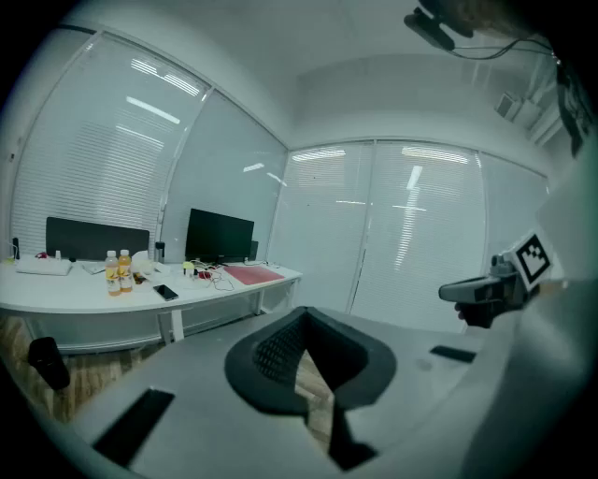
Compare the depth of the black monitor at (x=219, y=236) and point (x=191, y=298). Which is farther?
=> The black monitor at (x=219, y=236).
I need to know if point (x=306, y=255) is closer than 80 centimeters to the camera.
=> No.
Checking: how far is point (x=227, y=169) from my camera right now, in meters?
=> ~1.212 meters.
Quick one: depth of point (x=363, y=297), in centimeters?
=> ~128.3 centimeters.
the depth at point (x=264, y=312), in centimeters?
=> ~186.7 centimeters.
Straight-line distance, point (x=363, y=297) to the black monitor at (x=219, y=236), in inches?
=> ~57.7 inches.
